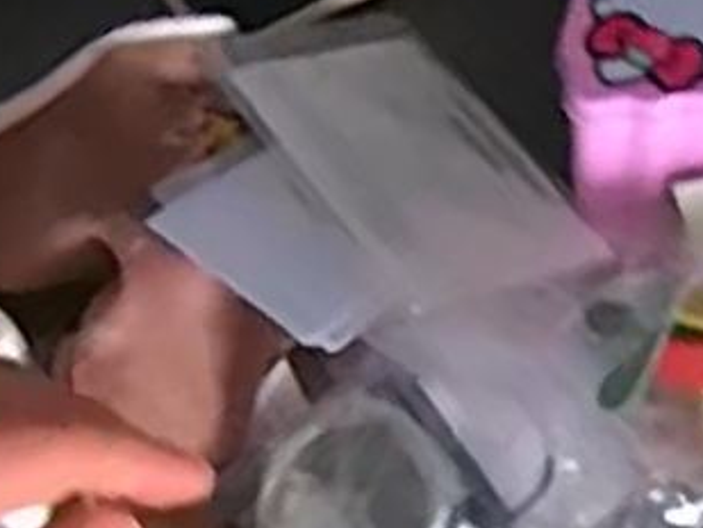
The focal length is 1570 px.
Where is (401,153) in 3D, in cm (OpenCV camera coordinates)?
(1.7, -3.7, 52.7)

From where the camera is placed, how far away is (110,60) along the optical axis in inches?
22.15

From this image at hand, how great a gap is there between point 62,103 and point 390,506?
0.20 metres

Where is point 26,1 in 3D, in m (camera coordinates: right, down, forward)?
(-0.124, -0.102, 0.630)

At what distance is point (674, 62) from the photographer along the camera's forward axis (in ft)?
1.53

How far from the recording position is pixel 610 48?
47.3 centimetres

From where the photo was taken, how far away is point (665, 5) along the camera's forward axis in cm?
47.8

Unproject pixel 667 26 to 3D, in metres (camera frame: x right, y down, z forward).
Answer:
(0.097, -0.073, 0.475)

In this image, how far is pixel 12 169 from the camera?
57.0 cm

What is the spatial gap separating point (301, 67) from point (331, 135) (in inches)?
1.19

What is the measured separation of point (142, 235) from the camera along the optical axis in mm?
494

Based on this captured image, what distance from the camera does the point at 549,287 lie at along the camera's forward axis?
497 millimetres

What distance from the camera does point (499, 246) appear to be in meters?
0.50

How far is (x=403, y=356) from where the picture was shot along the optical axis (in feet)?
1.67
